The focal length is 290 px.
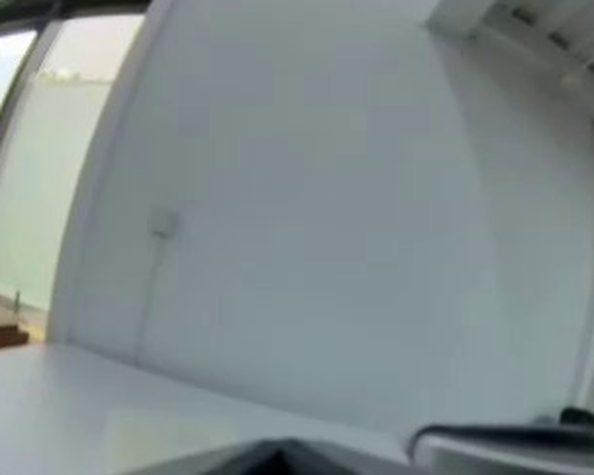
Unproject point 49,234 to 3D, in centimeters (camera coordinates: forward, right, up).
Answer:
(119.6, -120.6, 6.2)

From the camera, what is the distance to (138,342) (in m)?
0.875

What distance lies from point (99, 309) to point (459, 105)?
5.250 ft

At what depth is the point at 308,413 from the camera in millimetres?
880

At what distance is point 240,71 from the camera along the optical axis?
1.075 m

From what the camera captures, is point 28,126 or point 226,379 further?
point 28,126

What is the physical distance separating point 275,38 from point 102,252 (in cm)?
105.0

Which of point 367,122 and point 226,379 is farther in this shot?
point 367,122

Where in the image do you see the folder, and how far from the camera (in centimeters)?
(159, 426), 45.1 centimeters

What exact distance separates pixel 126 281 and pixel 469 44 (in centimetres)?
178.8

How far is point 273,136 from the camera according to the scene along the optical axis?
3.407ft

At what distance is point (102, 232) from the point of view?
930 mm

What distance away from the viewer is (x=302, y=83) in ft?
3.569

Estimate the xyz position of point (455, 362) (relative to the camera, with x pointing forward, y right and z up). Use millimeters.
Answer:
(962, 596, -438)

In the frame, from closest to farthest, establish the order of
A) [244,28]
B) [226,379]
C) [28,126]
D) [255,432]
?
[255,432]
[226,379]
[244,28]
[28,126]

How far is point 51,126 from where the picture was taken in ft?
4.281

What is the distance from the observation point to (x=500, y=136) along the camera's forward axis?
1.151 m

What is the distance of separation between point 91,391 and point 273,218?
29.28 inches
